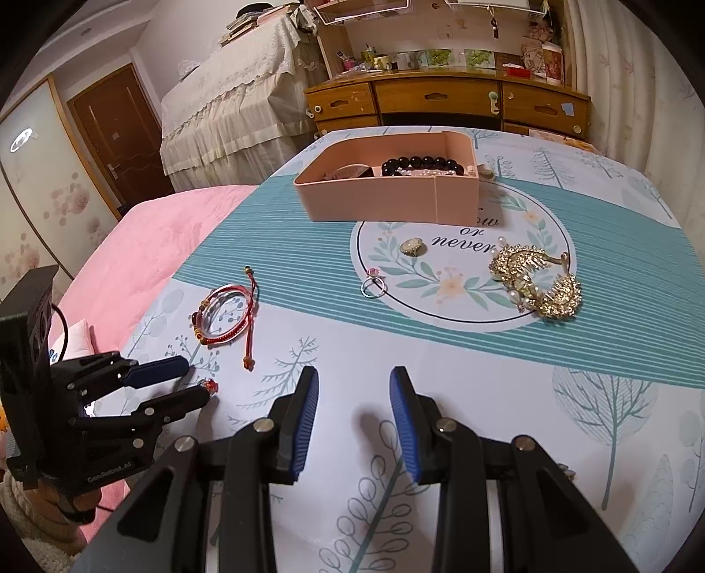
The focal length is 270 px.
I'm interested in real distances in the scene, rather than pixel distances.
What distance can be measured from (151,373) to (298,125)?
4.379 feet

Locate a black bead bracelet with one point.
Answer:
(421, 165)

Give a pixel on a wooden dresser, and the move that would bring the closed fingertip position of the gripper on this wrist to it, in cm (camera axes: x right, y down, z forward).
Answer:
(445,104), offset (34.2, -77.7, 63.0)

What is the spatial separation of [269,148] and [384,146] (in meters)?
1.155

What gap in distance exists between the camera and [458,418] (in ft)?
0.419

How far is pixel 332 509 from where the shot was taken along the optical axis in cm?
11.1

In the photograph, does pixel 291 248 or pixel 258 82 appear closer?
pixel 291 248

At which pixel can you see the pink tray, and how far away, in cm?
[370, 201], 23.2 cm

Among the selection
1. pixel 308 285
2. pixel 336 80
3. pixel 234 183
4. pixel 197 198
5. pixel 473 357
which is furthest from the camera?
pixel 234 183

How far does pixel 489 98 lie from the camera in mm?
652

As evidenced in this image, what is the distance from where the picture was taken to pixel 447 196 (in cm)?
20.1

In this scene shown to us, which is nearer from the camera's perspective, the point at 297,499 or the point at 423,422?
the point at 423,422

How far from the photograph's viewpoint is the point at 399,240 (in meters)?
0.224

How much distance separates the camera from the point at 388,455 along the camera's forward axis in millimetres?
125

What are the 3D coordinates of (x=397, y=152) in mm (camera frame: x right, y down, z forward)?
(55, -190, 297)

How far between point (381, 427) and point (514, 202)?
24.2 cm

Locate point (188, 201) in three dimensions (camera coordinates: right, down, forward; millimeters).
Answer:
(-633, -391, 841)

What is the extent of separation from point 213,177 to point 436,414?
6.237 ft

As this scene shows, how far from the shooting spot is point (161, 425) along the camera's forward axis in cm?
12.2

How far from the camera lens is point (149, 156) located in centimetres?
208.2

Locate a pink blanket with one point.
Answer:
(145, 246)
